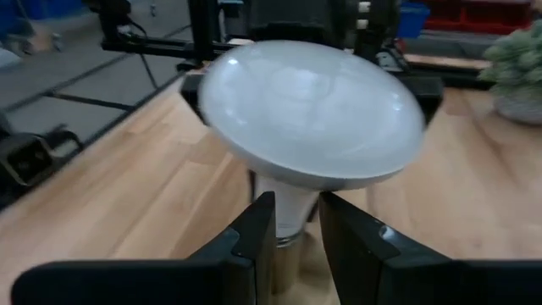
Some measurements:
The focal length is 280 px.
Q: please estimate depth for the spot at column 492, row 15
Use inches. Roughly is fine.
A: about 101 in
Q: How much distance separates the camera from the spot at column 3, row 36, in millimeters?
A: about 2554 mm
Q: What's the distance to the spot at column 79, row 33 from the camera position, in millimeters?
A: about 3369 mm
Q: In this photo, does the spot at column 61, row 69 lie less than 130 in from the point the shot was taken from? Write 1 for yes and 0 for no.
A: 1
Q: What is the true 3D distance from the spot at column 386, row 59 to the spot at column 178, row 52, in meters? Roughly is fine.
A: about 0.47 m
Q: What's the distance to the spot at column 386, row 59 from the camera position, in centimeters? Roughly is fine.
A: about 59 cm
